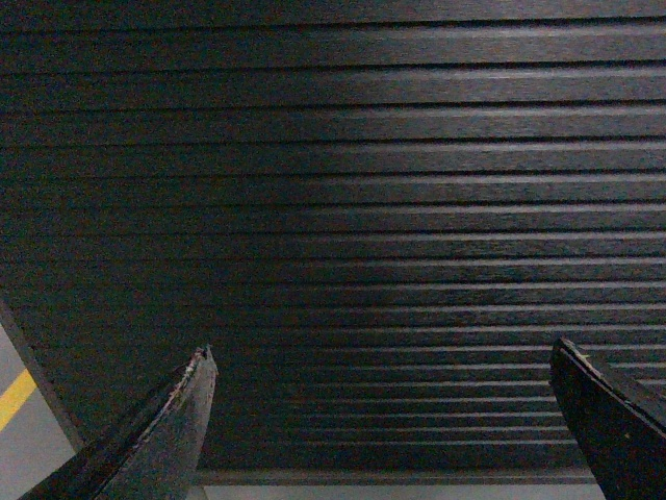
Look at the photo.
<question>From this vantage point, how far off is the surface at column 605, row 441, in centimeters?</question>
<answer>~8.1 centimeters</answer>
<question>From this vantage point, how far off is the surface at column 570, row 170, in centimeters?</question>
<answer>~28.9 centimeters</answer>
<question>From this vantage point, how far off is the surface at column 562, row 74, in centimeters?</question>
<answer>~25.3 centimeters</answer>
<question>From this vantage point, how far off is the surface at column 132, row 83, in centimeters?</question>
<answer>~25.7 centimeters</answer>
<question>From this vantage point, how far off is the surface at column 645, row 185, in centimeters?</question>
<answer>~29.7 centimeters</answer>
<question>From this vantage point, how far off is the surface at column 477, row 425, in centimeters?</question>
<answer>~41.7 centimeters</answer>
